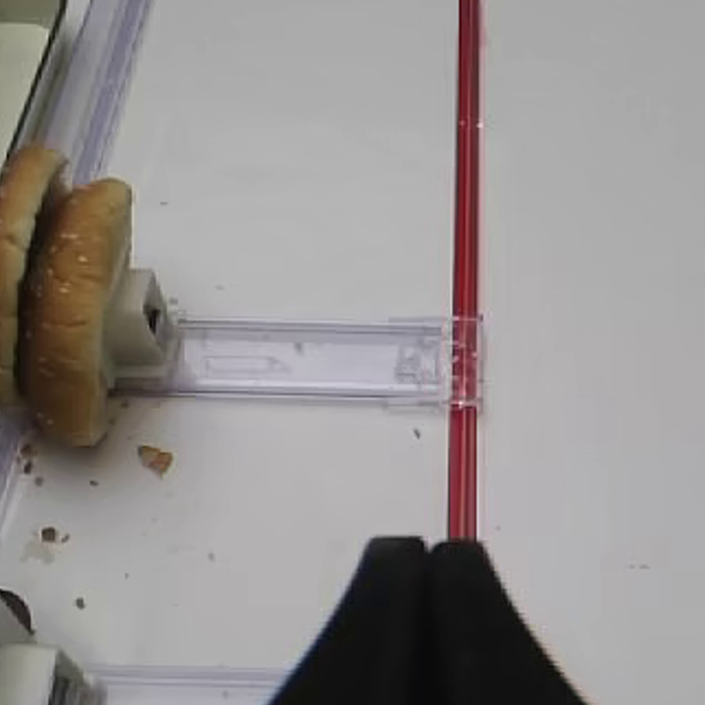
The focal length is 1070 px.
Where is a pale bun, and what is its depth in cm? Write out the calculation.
Location: (80, 262)
Opposite edges: (56, 438), (88, 186)
Apparent size = √((88 - 56)² + (438 - 186)²) = 254 px
Real size ≈ 8.2 cm
Depth = focal length × real size / apparent size = 1070 × 8.2 / 254 = 34.5 cm
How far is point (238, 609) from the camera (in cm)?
34.0
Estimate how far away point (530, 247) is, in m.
0.427
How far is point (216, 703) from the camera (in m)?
0.325
